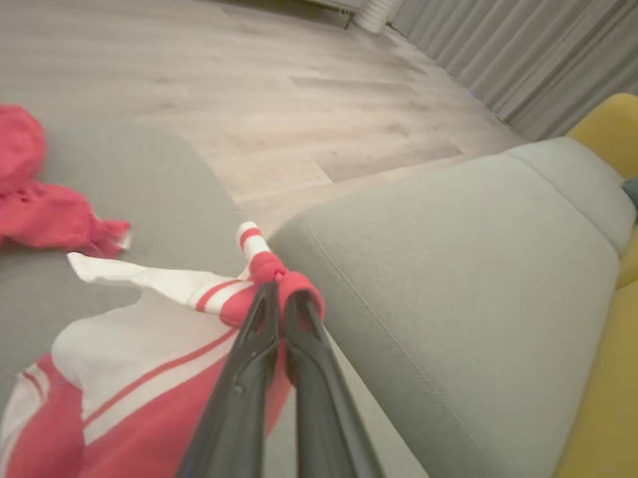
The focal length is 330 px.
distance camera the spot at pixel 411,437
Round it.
about 46 cm
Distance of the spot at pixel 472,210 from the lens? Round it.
about 81 cm
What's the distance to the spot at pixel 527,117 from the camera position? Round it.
about 316 cm
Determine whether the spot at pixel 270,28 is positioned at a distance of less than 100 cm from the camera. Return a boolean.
false
